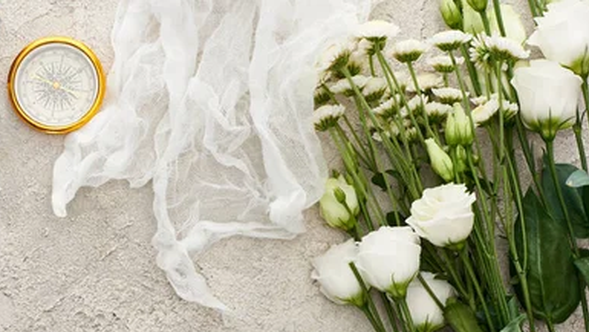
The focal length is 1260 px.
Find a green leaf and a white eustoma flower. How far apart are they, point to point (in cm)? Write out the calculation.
Green leaf: at (546, 263), depth ≈ 68.2 cm
White eustoma flower: at (546, 97), depth ≈ 66.2 cm
Offset across the image ≈ 8.7 cm
Depth offset = 68.2 - 66.2 = 2.0 cm
Straight-line distance = √(offset across the image² + depth offset²) = √(8.7² + 2.0²) = 8.9 cm
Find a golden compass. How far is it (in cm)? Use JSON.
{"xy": [57, 84], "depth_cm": 71.1}
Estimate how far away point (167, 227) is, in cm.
70.8
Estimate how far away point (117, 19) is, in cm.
71.4
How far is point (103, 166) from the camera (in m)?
0.711
